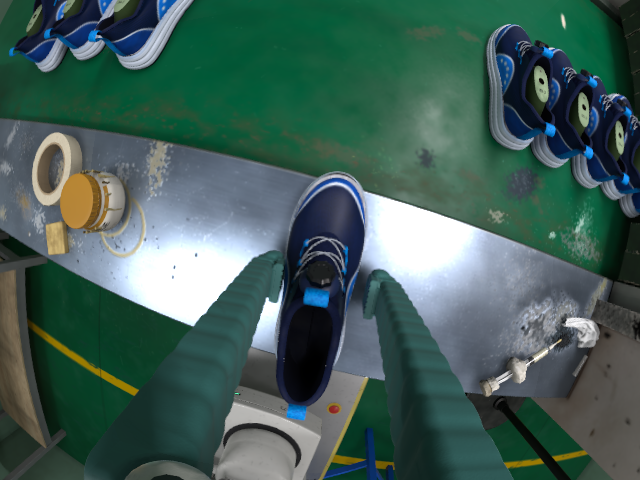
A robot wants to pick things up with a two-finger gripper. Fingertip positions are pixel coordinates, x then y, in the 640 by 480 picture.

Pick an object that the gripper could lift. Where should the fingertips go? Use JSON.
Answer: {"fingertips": [[92, 236], [96, 167]]}

